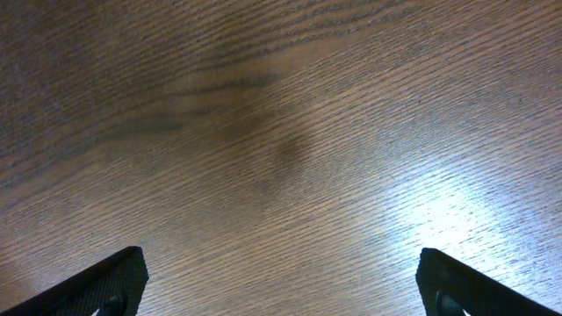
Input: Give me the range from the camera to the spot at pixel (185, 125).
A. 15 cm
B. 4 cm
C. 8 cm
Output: A
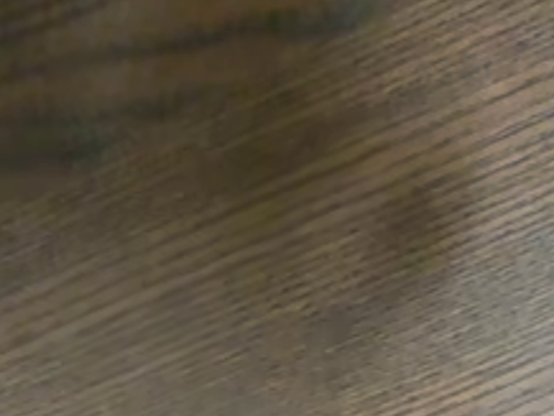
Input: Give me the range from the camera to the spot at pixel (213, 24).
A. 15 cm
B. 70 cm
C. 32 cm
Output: A
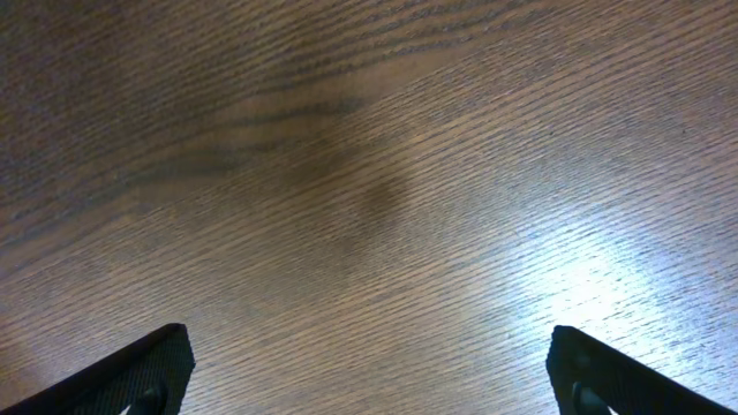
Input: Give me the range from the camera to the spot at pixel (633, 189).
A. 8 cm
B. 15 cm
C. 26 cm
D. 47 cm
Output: B
